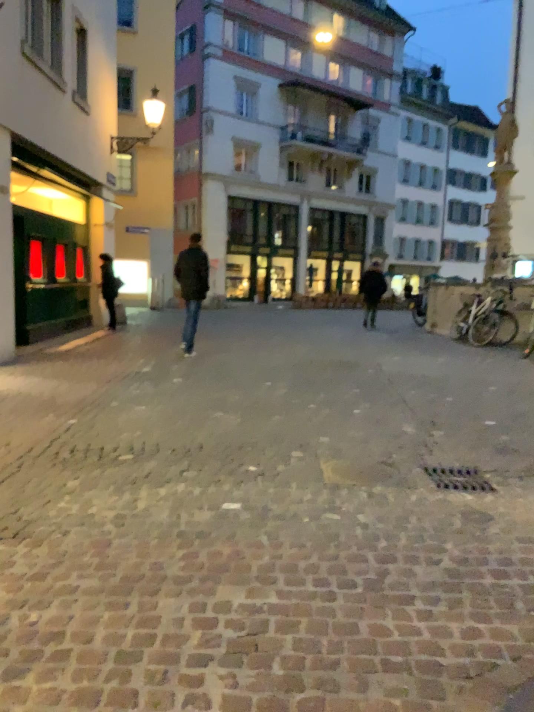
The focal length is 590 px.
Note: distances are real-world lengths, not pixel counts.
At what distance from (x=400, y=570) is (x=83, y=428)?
307 centimetres

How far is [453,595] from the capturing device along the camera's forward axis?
2.37 metres

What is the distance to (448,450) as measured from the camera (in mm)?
4375

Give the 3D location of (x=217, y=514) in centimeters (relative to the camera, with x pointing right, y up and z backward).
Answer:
(-26, -89, -316)

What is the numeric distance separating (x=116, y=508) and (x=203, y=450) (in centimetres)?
113

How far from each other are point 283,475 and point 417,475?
2.84 feet

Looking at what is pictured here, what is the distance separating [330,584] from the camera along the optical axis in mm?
2445

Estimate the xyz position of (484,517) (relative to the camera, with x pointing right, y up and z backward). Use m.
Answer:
(1.16, -0.90, -3.15)

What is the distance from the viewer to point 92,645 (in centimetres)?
206

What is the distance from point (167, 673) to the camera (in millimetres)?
1912

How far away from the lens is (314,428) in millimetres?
4902

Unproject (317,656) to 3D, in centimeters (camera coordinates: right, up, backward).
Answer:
(17, -104, -199)

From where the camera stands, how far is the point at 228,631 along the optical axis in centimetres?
213

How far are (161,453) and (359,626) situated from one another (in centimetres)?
233

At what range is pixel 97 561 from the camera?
2631 mm

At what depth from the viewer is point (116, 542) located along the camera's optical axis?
2.82 metres

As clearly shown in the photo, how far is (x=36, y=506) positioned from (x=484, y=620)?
7.70 ft
